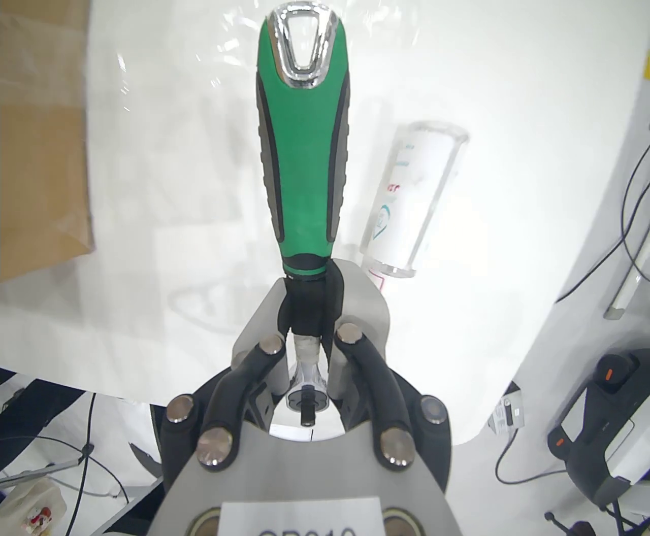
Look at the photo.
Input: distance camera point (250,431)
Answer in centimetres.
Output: approx. 6.1 centimetres
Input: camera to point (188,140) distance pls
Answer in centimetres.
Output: approx. 18.2 centimetres
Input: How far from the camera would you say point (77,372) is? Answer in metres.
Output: approx. 0.258 metres
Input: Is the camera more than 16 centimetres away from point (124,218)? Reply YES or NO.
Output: YES
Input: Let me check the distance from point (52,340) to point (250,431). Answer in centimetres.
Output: approx. 32.5 centimetres
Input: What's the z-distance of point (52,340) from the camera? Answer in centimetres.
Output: approx. 24.5 centimetres
